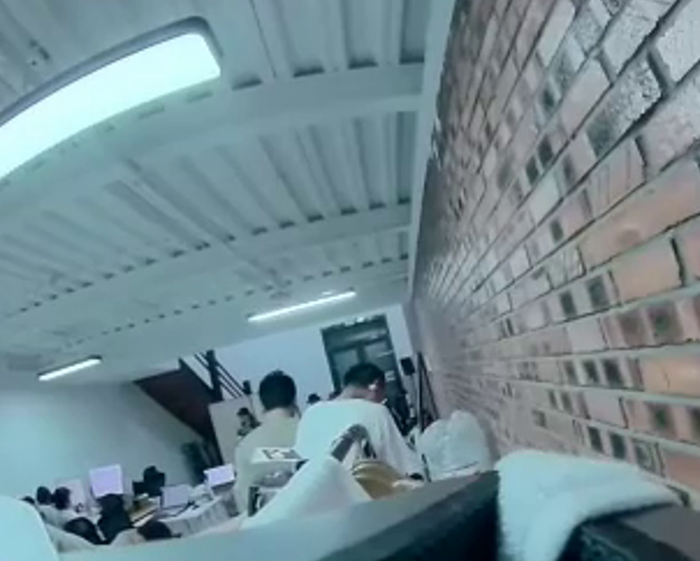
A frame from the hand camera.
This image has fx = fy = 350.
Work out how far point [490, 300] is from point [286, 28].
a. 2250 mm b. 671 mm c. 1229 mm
c. 1229 mm
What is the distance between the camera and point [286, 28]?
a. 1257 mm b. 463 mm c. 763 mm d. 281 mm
a. 1257 mm
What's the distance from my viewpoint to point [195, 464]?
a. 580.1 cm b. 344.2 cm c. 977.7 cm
a. 580.1 cm
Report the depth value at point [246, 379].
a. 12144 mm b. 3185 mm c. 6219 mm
c. 6219 mm
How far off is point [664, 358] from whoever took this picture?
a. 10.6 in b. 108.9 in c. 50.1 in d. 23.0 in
a. 10.6 in
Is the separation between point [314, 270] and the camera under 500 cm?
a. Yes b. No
a. Yes
